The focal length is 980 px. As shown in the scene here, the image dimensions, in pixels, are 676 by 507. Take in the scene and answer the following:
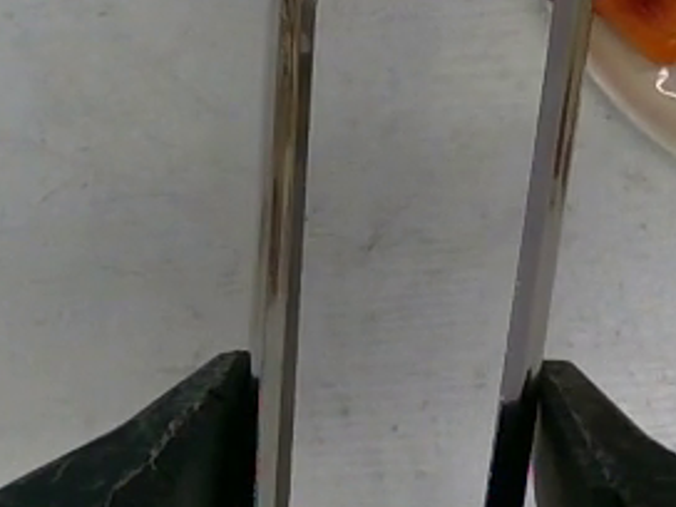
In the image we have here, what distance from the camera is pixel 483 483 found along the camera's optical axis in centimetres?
28.9

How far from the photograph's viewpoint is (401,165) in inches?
11.07

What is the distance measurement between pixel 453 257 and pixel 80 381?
0.125 m

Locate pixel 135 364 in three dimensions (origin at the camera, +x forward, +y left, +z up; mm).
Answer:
(309, 62, -34)

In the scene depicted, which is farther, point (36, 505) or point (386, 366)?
point (386, 366)

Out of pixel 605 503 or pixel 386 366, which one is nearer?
pixel 605 503

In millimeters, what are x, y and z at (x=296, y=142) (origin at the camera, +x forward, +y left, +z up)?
(287, 11, 32)

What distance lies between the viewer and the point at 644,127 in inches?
9.84

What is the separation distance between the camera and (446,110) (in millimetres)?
276

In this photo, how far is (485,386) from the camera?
0.935 feet

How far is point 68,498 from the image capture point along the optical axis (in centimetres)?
9.2

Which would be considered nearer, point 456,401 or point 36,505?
point 36,505

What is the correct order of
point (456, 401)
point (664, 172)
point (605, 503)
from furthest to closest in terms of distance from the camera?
point (456, 401), point (664, 172), point (605, 503)

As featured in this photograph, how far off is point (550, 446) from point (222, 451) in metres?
0.042

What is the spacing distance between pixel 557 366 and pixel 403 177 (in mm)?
150

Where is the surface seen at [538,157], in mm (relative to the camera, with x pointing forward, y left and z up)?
(270, -56, 27)

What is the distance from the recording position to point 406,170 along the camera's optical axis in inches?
11.07

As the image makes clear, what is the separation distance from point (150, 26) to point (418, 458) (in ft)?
0.494

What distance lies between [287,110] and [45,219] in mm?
84

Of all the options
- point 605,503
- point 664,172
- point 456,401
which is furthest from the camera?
point 456,401

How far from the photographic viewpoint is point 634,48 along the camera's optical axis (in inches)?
9.59

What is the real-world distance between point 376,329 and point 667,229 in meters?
0.089

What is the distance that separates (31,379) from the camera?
1.044 ft
